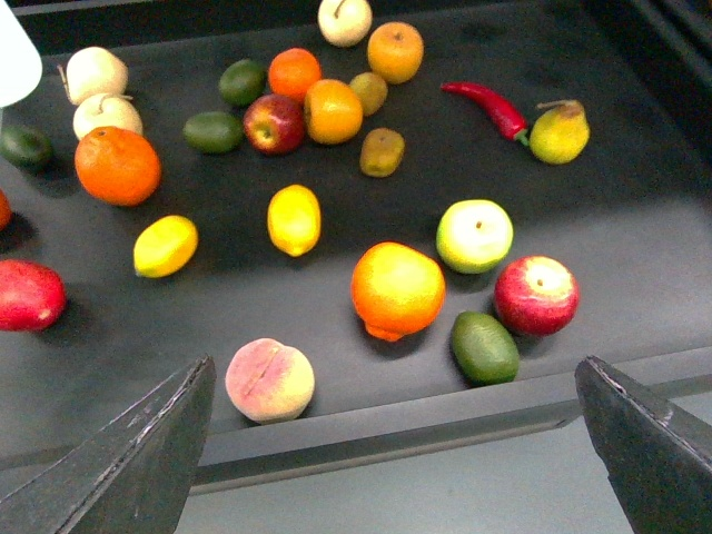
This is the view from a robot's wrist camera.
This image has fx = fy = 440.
Input: I'm about to grab the lemon. How wide is it? Tell me briefly.
Output: Close to 2.5 inches.
Input: Please tell me how long the lemon is. Tell me briefly.
Output: Approximately 3.5 inches.
Input: How far is the shelf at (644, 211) from the lemon at (293, 218)? Tell me briefly.
Output: ~17.4 inches
Input: the large orange-yellow fruit how wide
Answer in a sentence.
Output: That'd be about 3.8 inches.
